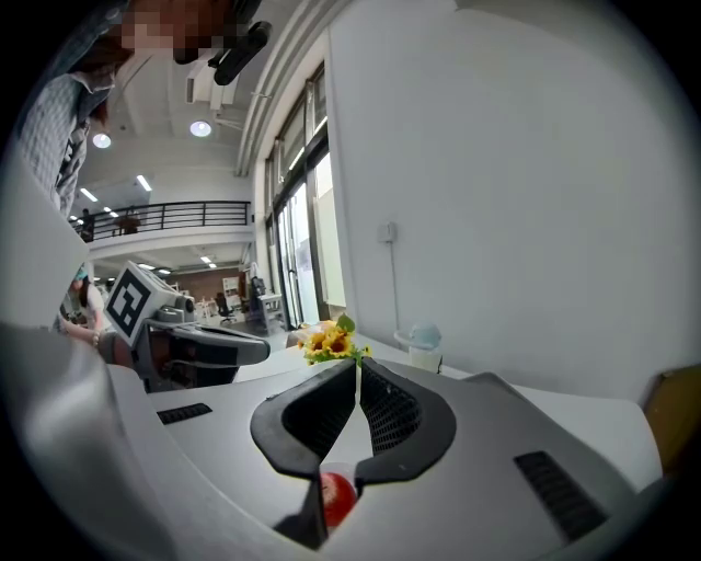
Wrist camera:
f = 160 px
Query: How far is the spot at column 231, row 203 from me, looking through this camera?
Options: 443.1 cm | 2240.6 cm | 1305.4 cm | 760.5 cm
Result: 443.1 cm
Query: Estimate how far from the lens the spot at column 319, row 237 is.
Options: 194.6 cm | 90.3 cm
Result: 194.6 cm
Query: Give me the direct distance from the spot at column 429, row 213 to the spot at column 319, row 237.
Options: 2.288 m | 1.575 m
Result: 1.575 m
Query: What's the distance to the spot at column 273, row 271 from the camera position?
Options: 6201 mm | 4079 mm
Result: 4079 mm
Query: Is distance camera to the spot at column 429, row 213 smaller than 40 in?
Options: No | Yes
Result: Yes
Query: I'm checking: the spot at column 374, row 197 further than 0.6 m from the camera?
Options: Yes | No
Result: Yes
